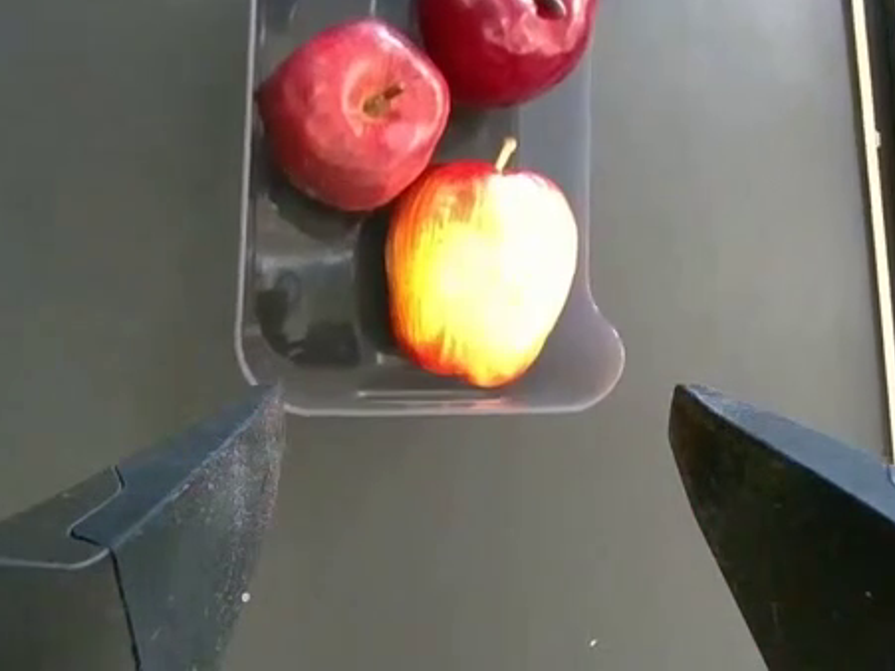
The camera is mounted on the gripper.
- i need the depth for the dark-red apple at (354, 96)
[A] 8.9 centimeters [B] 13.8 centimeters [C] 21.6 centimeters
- C
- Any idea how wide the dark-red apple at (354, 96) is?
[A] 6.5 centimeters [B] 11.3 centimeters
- A
